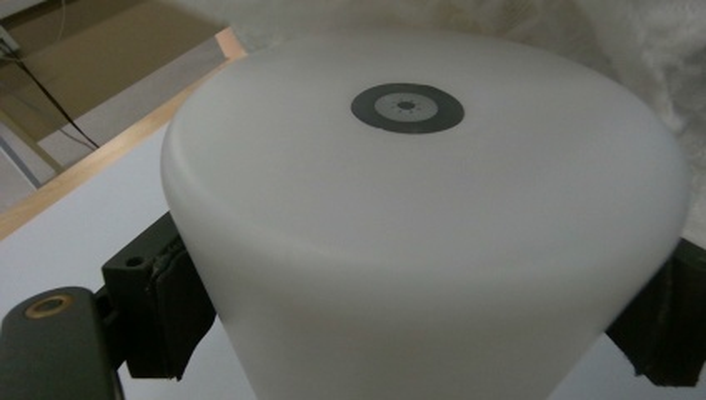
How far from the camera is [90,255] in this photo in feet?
0.900

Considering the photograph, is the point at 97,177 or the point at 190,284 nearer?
the point at 190,284

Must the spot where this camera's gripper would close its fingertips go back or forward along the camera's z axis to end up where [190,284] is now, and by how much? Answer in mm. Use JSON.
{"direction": "back", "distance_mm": 32}

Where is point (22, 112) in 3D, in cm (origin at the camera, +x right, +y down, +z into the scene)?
(-110.7, -29.4, 120.1)

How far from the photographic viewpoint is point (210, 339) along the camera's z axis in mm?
204

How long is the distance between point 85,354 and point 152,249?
0.87 inches

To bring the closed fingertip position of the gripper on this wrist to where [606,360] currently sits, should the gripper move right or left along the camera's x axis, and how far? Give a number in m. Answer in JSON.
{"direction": "right", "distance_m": 0.106}

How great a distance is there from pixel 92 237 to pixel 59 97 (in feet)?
4.262

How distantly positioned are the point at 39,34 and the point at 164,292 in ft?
4.996

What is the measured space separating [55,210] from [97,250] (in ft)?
0.309

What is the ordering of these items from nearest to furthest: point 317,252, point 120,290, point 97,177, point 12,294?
point 317,252, point 120,290, point 12,294, point 97,177

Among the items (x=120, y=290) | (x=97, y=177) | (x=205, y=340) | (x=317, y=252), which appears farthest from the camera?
(x=97, y=177)

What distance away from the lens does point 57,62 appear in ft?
3.889

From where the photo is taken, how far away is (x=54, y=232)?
306 mm

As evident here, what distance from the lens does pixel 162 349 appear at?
0.071m

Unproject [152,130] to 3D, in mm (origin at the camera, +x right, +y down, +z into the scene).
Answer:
(-239, -83, 427)

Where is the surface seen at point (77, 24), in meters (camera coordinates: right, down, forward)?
(-0.904, -0.577, 1.175)

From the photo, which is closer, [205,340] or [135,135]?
[205,340]

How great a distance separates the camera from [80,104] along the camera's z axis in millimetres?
1286

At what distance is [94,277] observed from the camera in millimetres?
258

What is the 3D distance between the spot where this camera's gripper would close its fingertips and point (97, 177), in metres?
0.353

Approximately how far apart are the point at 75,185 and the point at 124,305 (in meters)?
0.404

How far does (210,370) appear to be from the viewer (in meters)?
0.191

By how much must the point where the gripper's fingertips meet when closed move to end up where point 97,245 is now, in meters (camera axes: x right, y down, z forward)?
(-0.205, 0.040, 0.173)

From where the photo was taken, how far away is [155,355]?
7.2 cm

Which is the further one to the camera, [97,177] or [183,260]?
[97,177]

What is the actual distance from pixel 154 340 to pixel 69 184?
1.371ft
